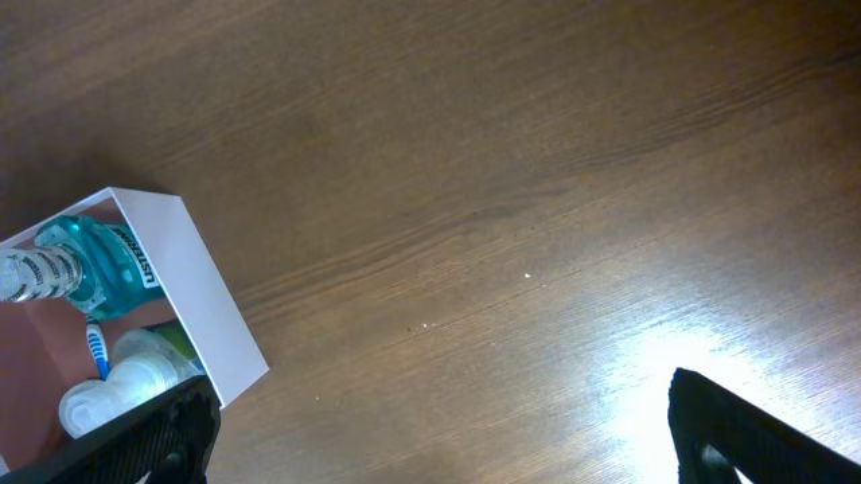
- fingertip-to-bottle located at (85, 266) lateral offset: 22.5cm to the left
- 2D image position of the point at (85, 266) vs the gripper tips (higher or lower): higher
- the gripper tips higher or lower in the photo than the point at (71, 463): higher
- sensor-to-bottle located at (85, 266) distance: 28.4cm
